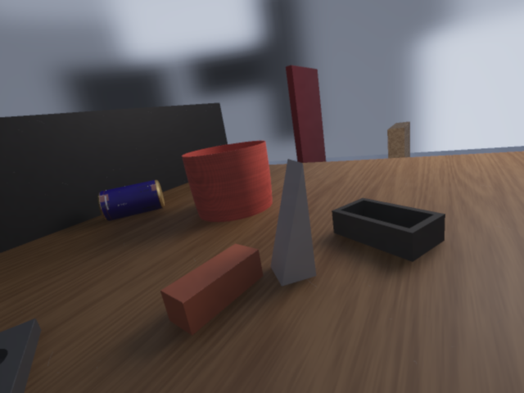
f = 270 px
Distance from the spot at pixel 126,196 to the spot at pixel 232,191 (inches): 10 inches
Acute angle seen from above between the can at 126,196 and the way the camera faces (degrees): 74°
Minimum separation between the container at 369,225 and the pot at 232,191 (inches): 6 inches
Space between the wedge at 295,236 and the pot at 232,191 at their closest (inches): 7 inches
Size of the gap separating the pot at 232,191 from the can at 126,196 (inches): 4 inches
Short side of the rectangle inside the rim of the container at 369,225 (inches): 2 inches
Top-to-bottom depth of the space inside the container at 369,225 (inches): 1 inch
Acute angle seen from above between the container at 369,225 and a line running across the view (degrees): 58°
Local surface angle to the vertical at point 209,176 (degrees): 1°
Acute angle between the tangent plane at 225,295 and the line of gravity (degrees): 0°
